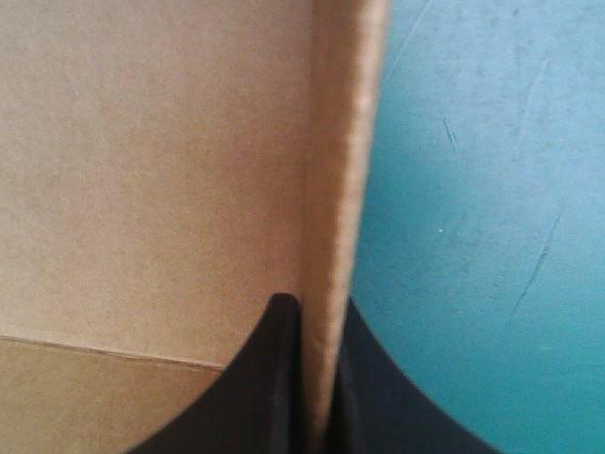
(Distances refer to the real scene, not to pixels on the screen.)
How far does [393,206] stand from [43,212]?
127 mm

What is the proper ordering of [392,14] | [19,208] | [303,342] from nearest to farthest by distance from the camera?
[303,342]
[392,14]
[19,208]

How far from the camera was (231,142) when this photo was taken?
17.6cm

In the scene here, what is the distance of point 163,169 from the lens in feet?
0.596

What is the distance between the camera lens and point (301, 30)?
16.3 cm

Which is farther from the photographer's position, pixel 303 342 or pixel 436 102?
pixel 436 102

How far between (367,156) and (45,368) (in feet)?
0.475

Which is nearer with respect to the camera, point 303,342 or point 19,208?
point 303,342

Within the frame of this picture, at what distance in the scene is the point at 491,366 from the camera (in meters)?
0.197

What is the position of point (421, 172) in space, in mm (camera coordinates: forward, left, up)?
(178, -41, 19)

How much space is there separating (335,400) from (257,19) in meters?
0.124

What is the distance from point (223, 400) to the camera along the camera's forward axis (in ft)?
0.256

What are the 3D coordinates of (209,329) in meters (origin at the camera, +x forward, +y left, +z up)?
(0.198, 0.035, -0.038)

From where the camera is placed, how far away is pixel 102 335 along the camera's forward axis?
0.205 m

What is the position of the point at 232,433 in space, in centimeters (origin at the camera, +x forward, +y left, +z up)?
(6.9, 0.9, -2.7)

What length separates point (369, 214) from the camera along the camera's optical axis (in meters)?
0.185

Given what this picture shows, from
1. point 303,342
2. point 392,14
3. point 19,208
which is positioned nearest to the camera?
point 303,342

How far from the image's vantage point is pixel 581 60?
0.535ft

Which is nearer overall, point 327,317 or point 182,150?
point 327,317

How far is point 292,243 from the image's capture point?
18.5 cm

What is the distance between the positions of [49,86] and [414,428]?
6.51 inches

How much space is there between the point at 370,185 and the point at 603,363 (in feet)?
0.351
